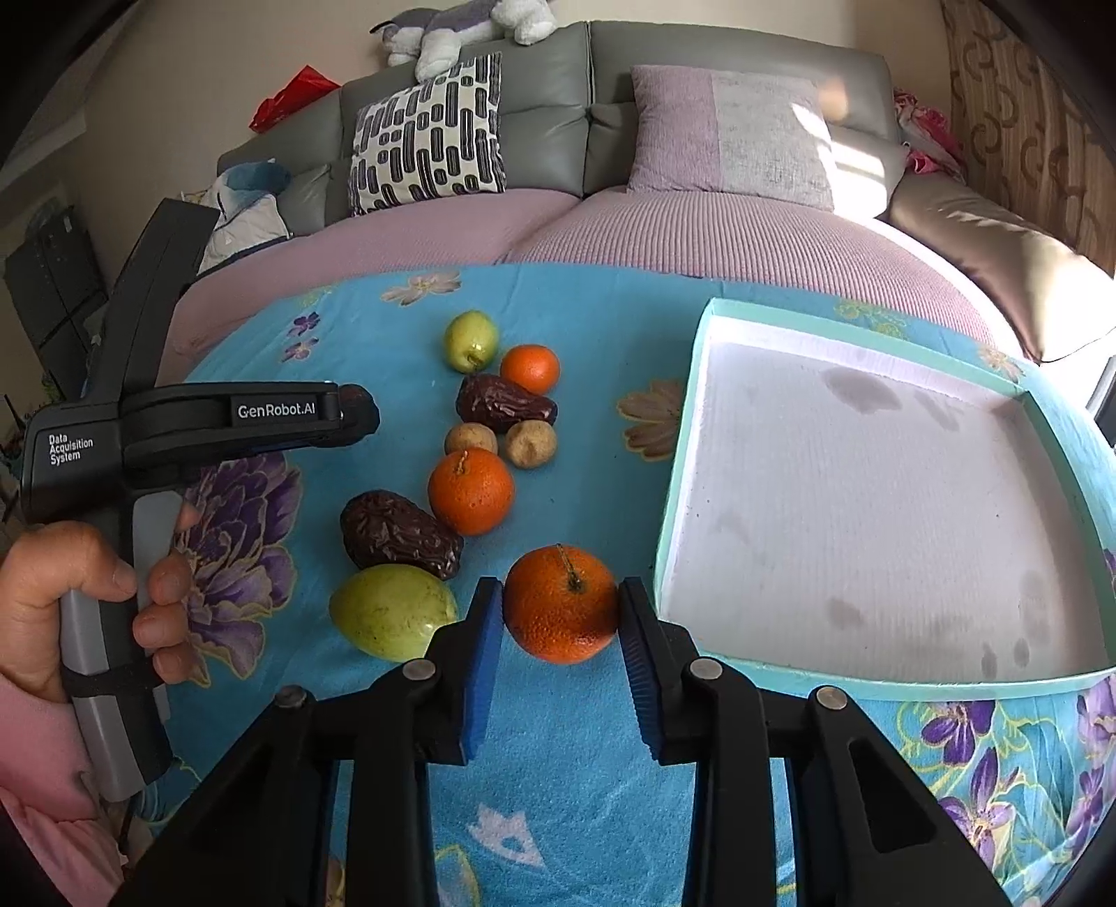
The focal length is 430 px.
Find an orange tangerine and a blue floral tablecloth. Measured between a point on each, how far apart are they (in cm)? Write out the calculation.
Orange tangerine: pixel (562, 604), depth ≈ 11.4 cm
Blue floral tablecloth: pixel (572, 768), depth ≈ 12.0 cm
Offset in the image plane ≈ 6.3 cm
Depth offset = 12.0 − 11.4 = 0.6 cm
Distance = √(offset in the image plane² + depth offset²) = √(6.3² + 0.6²) = 6.3 cm
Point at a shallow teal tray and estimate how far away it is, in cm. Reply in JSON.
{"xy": [670, 503], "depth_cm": 15.4}
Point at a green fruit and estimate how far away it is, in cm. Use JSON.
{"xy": [395, 618], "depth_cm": 13.6}
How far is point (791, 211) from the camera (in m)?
0.49
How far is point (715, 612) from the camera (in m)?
0.15
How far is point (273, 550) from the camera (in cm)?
19.2
